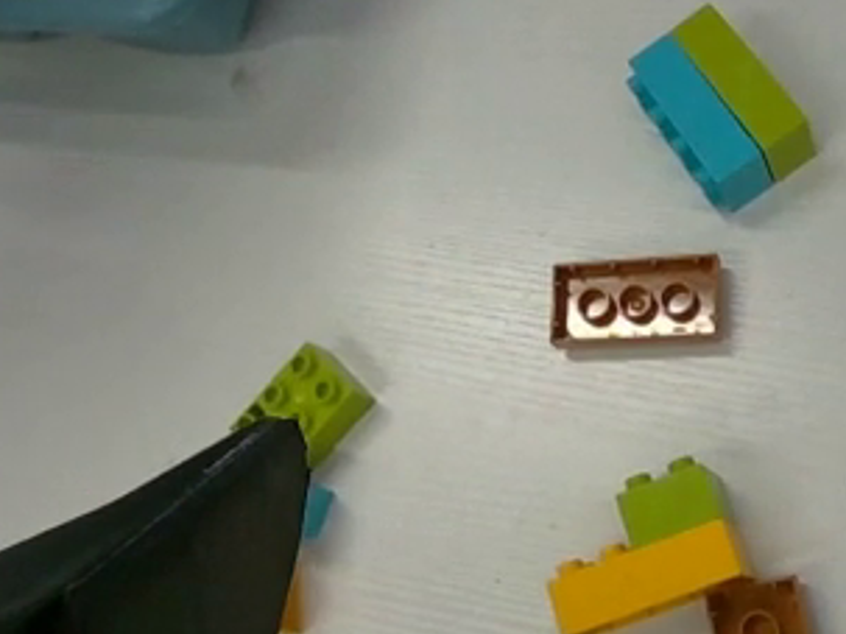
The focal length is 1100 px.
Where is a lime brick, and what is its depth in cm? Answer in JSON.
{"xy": [716, 48], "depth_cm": 40.4}
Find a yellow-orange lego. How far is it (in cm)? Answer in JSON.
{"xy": [624, 587], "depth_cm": 35.7}
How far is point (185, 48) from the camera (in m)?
0.507
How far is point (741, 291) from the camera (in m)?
0.407
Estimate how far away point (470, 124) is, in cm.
46.5
